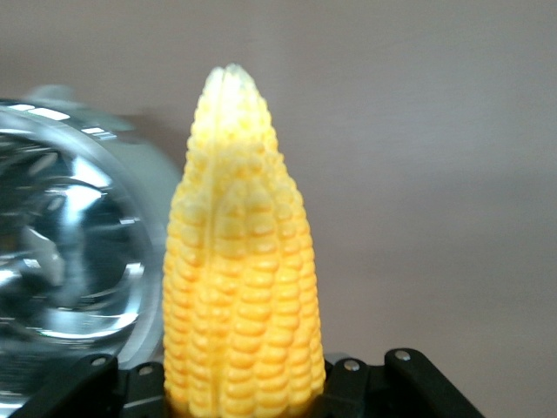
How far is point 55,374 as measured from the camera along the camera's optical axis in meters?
0.348

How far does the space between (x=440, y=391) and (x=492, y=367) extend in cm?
38.2

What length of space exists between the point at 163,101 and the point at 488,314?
43.0cm

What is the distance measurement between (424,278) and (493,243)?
8.5 cm

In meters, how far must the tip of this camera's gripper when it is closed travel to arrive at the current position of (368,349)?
0.269

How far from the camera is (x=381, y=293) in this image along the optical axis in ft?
1.237

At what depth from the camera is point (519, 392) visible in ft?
1.311

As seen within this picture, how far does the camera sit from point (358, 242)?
368 millimetres

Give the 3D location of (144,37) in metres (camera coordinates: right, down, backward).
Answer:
(-0.135, -0.172, -0.333)

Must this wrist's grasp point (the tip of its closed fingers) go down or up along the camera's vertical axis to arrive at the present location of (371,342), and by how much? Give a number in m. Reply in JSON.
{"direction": "down", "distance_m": 0.092}

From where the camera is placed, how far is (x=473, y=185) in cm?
36.2

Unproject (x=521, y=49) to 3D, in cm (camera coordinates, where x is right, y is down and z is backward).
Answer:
(24.7, -16.5, -34.2)

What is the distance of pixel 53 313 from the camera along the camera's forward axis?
35.2 cm

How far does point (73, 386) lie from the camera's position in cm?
10.2

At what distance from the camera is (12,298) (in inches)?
13.54

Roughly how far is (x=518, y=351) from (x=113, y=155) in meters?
0.482

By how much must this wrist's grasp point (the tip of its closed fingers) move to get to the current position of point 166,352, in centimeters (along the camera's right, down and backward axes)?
(-2.2, -1.9, 6.9)

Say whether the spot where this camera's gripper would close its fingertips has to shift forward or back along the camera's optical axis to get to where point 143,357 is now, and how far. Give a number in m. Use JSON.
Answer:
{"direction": "forward", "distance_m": 0.159}

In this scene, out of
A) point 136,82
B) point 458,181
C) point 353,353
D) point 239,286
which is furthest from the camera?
point 353,353

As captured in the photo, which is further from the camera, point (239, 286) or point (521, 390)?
point (521, 390)

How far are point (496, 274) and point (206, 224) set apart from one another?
1.304 feet

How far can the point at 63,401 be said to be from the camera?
0.095 m

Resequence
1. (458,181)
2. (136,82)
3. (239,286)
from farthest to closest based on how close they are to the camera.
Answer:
(458,181), (136,82), (239,286)

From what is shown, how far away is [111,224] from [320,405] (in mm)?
307

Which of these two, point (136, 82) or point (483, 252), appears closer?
point (136, 82)

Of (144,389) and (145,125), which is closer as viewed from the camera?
(144,389)

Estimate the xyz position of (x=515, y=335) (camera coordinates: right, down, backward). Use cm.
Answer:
(27.4, 14.6, -38.9)
